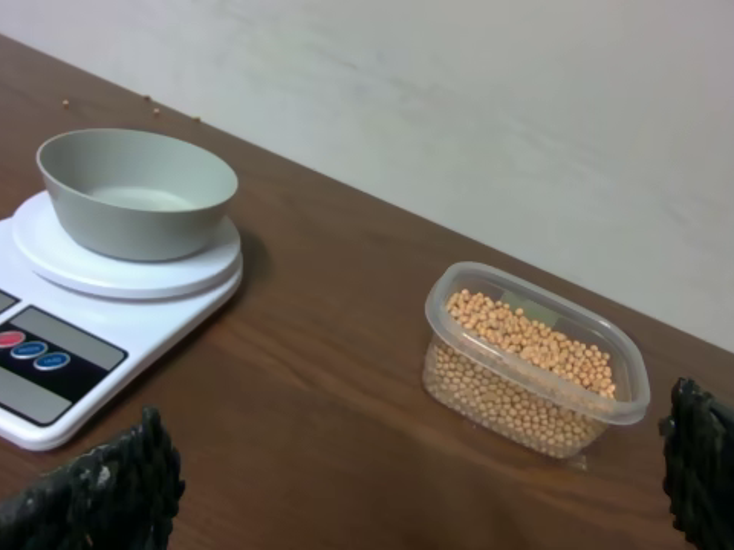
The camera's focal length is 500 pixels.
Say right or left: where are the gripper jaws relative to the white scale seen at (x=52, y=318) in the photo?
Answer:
right
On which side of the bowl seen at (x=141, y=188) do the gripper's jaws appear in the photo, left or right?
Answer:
right
